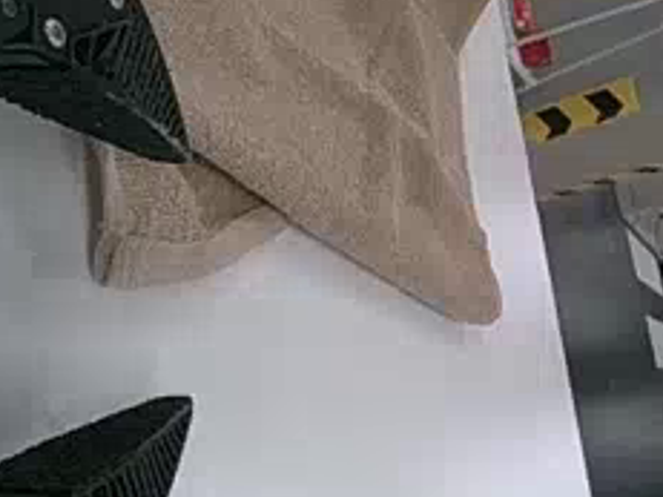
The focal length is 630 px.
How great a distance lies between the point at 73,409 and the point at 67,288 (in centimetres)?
4.0

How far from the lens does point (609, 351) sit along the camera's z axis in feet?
14.048

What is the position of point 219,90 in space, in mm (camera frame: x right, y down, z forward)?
(-47, -68, 282)

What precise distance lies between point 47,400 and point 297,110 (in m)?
0.175

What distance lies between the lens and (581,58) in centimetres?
218.1

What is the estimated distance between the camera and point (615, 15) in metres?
2.158

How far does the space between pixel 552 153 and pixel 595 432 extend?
1957 millimetres

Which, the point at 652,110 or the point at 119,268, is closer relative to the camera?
the point at 119,268

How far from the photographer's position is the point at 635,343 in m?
5.172

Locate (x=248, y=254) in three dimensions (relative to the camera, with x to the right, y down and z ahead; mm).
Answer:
(-37, 3, 292)

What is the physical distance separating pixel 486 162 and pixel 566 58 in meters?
1.904

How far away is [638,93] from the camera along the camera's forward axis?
2.083m

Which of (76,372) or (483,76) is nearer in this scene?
(76,372)

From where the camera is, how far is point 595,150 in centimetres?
246.8

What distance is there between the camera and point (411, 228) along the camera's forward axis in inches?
14.38

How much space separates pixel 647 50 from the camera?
6.759ft

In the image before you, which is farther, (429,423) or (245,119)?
(429,423)

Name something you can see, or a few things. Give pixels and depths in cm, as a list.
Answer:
- towel [320,93]: 33.1 cm
